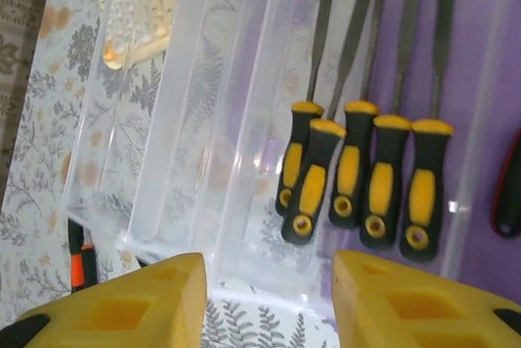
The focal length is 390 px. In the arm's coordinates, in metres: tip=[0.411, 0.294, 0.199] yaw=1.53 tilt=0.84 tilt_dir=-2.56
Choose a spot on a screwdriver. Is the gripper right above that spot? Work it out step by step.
Screwdriver: pixel (306, 111)
Spot straight below the gripper: (379, 239)
Error right in the picture ~ -0.034 m
Error up in the picture ~ 0.062 m
Picture right, in the arm's axes = (cos(yaw), sin(yaw)) = (cos(1.53), sin(1.53)) = (0.041, 0.999)
Picture up, in the arm's axes = (-sin(yaw), cos(yaw)) = (-0.999, 0.041)
Move = error right * picture right + error up * picture up = -0.034 * (0.041, 0.999) + 0.062 * (-0.999, 0.041) = (-0.063, -0.031) m
Goal = tip + move = (0.411, 0.294) + (-0.063, -0.031) = (0.348, 0.263) m
Length of the move = sqrt((-0.063)**2 + (-0.031)**2) = 0.070 m
Lined up (within 0.02 m)? 0.070 >= 0.02, so no
